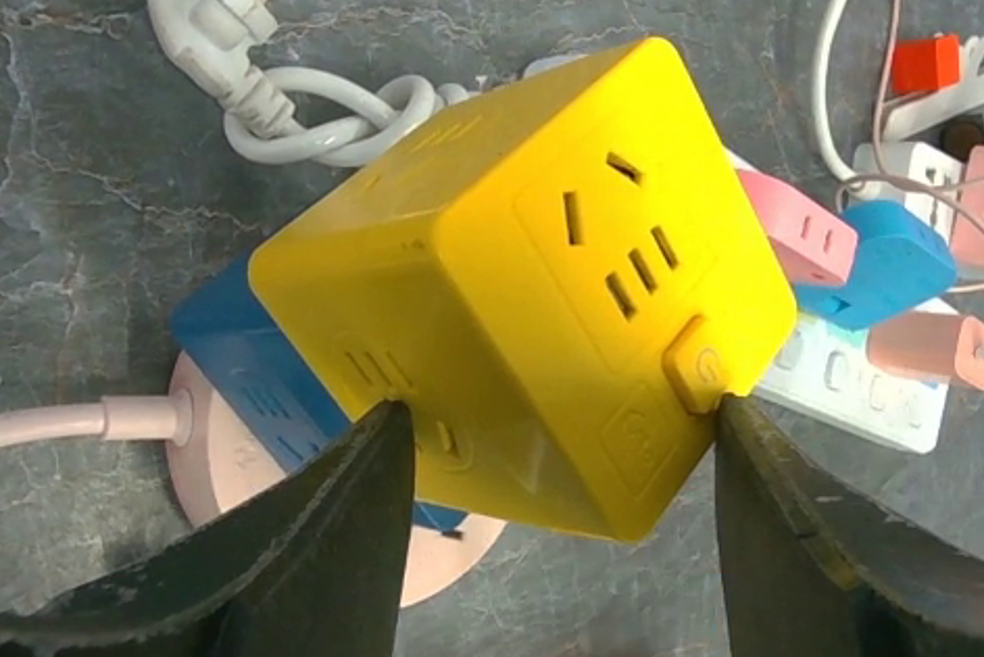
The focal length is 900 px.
Q1. If the white power strip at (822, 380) is pushed straight away from the yellow cube adapter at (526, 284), which way does the white power strip slide in the image, left or right?
A1. right

Q2. Dragging a cursor across the photo from the right edge to the left edge, which would it pass first, the yellow cube adapter or the white power strip?
A2. the white power strip

Q3. Should the photographer's focus distance for the yellow cube adapter be set nearer or farther compared with that for the white power strip?
A3. nearer

Q4. If the camera moved only as far as the yellow cube adapter is away, would it still fall short of the white power strip?
A4. yes

